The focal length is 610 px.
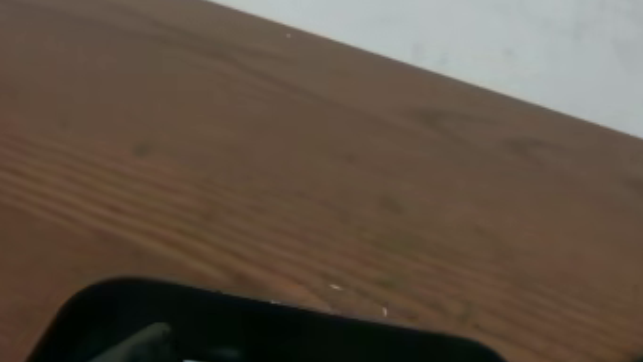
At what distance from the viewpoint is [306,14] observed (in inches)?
24.16

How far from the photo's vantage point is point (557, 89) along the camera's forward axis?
0.57m

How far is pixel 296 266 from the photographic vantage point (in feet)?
1.18

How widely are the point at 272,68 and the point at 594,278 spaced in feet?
1.05

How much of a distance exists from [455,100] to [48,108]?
331 millimetres

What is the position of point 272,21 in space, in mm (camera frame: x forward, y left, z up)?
(629, 48, 162)

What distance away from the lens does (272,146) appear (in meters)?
0.45

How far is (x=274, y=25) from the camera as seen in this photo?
622 mm

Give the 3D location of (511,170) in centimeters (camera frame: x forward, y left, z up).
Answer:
(48.2, -15.5, 0.8)

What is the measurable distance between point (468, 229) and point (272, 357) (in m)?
0.18

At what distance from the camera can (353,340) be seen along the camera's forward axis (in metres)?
0.29

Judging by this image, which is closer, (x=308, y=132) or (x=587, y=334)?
(x=587, y=334)

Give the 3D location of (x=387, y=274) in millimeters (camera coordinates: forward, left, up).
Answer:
(366, -40, -55)

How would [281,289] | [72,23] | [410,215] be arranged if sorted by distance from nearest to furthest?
1. [281,289]
2. [410,215]
3. [72,23]

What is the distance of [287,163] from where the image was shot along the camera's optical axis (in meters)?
0.44

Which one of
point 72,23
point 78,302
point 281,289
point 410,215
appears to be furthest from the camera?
point 72,23

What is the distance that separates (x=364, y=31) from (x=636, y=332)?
1.240 ft

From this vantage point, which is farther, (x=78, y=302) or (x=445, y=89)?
(x=445, y=89)

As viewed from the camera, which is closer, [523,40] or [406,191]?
[406,191]

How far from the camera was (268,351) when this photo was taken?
0.29 metres

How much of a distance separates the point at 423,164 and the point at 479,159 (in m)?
0.05

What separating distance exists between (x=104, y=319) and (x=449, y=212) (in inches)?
9.21

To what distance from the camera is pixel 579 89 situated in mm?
567
